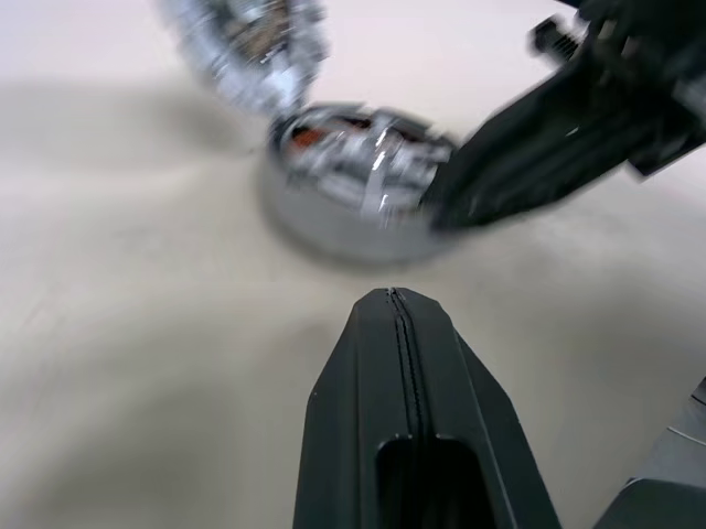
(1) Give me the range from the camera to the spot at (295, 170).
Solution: Somewhere near 153 millimetres.
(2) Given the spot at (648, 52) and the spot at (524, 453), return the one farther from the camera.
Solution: The spot at (648, 52) is deeper.
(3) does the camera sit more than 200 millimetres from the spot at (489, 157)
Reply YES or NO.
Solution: NO.
